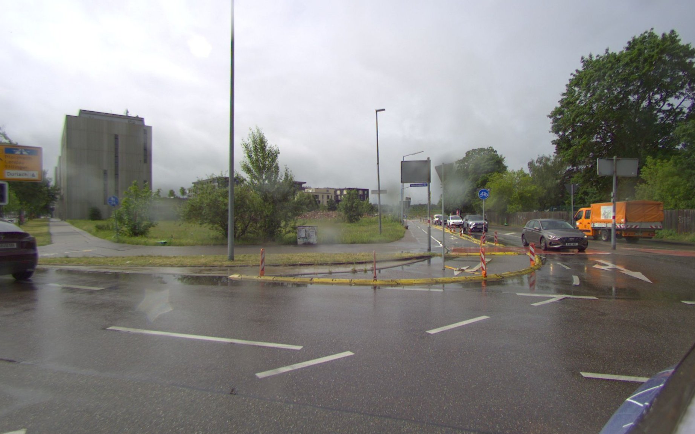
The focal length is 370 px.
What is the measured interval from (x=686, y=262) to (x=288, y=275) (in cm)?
1246

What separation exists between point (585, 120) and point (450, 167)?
1463 inches

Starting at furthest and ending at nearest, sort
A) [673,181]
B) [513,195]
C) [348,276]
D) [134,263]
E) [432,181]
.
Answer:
[513,195] → [673,181] → [432,181] → [134,263] → [348,276]

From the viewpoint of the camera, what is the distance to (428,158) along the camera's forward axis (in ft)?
61.2

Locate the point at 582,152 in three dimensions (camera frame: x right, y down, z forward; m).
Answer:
(26.17, -6.91, 42.35)

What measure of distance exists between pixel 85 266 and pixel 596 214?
1141 inches

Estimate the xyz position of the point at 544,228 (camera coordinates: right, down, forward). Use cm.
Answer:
(946, 52, 1820)

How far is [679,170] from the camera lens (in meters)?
30.4

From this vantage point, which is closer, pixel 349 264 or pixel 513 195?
pixel 349 264

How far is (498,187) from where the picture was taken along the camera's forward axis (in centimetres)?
5809

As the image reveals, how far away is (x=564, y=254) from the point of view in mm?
16923

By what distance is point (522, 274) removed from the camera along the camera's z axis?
34.5 ft

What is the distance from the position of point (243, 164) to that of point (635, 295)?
686 inches

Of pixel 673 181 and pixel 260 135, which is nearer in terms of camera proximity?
pixel 260 135

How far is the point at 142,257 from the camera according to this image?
1477 cm

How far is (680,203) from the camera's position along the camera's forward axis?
30.7 meters

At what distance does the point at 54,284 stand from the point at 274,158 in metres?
12.9

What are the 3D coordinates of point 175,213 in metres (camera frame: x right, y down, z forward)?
(-9.55, -0.18, 20.47)

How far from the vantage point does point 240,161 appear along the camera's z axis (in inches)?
832

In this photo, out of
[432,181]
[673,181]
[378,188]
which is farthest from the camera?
[673,181]

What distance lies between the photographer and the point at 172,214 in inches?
803

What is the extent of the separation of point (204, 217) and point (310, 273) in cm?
1212

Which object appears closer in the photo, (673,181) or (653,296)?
(653,296)
